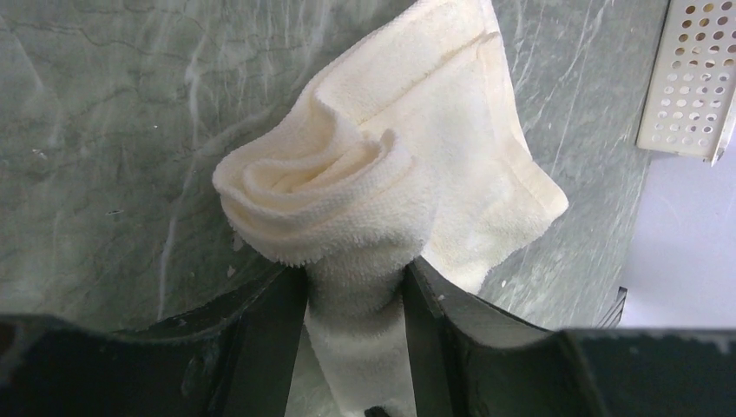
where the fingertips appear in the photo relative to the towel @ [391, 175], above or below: below
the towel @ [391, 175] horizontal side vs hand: right
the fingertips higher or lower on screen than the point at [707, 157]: lower
